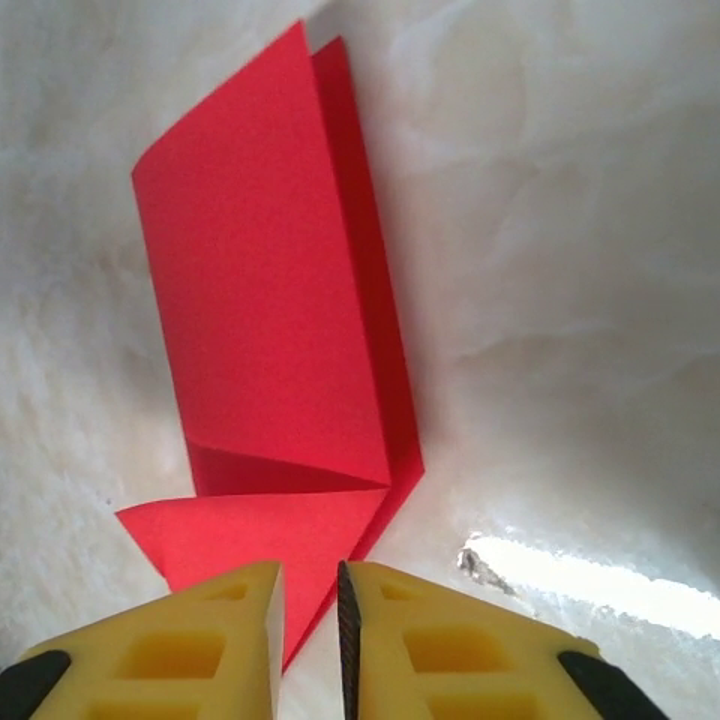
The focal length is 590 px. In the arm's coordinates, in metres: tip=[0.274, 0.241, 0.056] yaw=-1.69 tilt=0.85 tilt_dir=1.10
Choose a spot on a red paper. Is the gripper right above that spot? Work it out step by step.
Red paper: at (257, 203)
Where the gripper would land: (471, 506)
Gap right in the picture ≈ -0.058 m
Gap up in the picture ≈ 0.065 m
Picture right, in the arm's axes = (cos(yaw), sin(yaw)) = (cos(-1.69), sin(-1.69)) = (-0.119, -0.993)
Picture up, in the arm's axes = (-sin(yaw), cos(yaw)) = (0.993, -0.119)
Move = gap right × picture right + gap up × picture up = -0.058 × (-0.119, -0.993) + 0.065 × (0.993, -0.119) = (0.071, 0.050) m
Goal = tip + move = (0.274, 0.241) + (0.071, 0.050) = (0.345, 0.291) m
Distance to move = √(0.071² + 0.050²) = 0.087 m
Lined up (within 0.02 m)? 0.087 ≥ 0.02, so no
